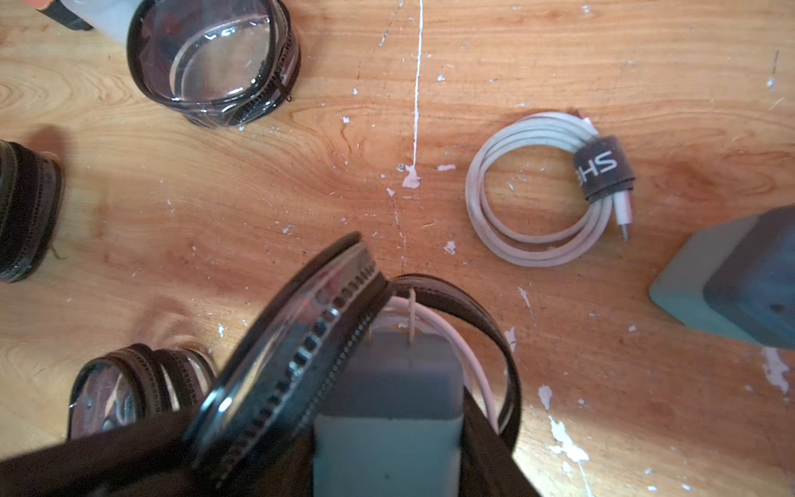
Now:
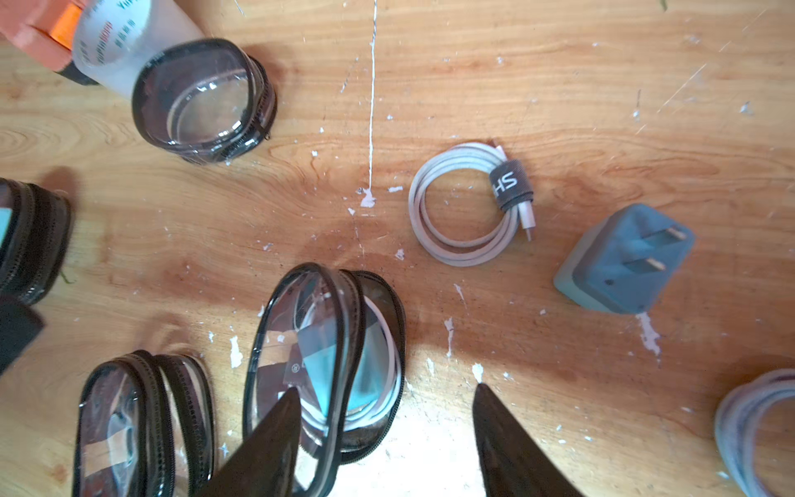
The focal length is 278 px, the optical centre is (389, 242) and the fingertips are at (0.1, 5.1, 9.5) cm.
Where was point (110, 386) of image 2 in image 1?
[104, 385]
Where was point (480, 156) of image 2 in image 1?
[563, 130]
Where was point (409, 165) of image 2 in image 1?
[464, 139]
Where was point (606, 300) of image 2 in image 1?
[763, 331]
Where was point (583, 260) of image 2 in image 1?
[722, 273]
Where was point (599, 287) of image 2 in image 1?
[756, 312]
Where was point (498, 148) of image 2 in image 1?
[586, 120]
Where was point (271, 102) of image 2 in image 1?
[294, 56]
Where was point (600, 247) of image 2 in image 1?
[759, 260]
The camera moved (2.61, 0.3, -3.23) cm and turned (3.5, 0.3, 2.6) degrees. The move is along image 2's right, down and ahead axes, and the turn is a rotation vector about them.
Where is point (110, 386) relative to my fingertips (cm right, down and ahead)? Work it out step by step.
Same point in image 1: (104, 385)
Lens distortion: small
Corrected for the turn = (104, 385) rotated by (-3.5, -0.3, -2.6) degrees = (98, 422)
Shift in y = 422 - 386 = 36 px
Pixels from centre = 422 - 242 = 180 px
Depth = (focal length · move down - pixels from centre · move ahead) / shift = (278 · 0.3 - 180 · (-3.23)) / 36 = (83.4 - (-581.4)) / 36 = 664.8 / 36 = 18.5 cm
Right of the camera ≈ -18.5 cm
Down from the camera ≈ 8.9 cm
Offset = (right, down, depth) - fingertips = (-18.5, 8.9, 18.5) - (0.1, 5.1, 9.5) = (-18.6, 3.8, 9.0) cm
Would closing now pinch that exact spot? no
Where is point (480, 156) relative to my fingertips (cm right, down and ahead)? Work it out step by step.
Same point in image 1: (563, 130)
Lens distortion: small
Corrected for the turn = (563, 130) rotated by (-3.5, -0.3, -2.6) degrees = (552, 142)
Shift in x = 552 - 480 = 72 px
Pixels from centre = 552 - 389 = 163 px
Depth = (focal length · move right - pixels from centre · move ahead) / shift = (278 · 2.61 - 163 · (-3.23)) / 72 = (725.58 - (-526.49)) / 72 = 1252.07 / 72 = 17.4 cm
Right of the camera ≈ 5.8 cm
Down from the camera ≈ -5.0 cm
Offset = (right, down, depth) - fingertips = (5.8, -5.0, 17.4) - (0.1, 5.1, 9.5) = (5.7, -10.1, 7.9) cm
Would closing now pinch that exact spot? no
